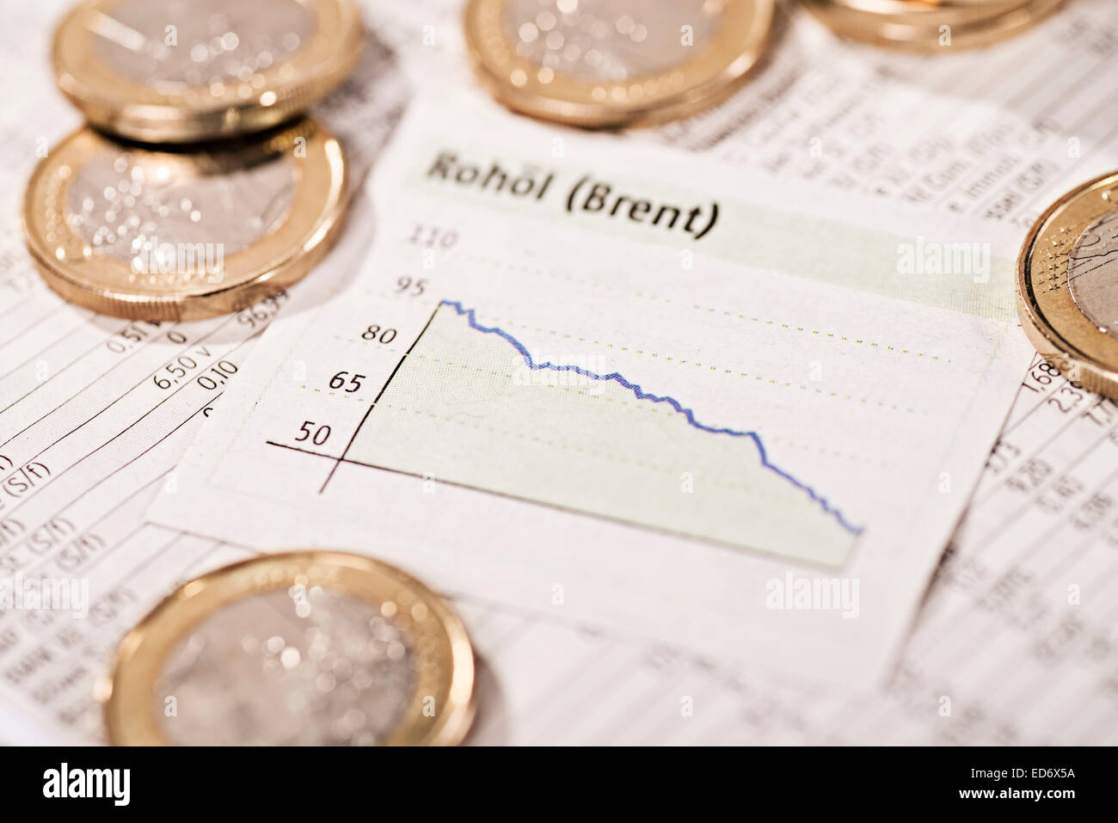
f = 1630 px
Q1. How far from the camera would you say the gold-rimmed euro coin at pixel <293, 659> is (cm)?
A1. ~10.4 cm.

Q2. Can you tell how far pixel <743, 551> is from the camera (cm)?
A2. ~10.8 cm.

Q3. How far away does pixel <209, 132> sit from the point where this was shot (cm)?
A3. ~12.9 cm.

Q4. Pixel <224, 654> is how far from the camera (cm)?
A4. ~10.4 cm.

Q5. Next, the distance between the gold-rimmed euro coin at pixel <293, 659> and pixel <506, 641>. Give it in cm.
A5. ~1.4 cm.

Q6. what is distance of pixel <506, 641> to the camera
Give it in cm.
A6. ~10.7 cm.

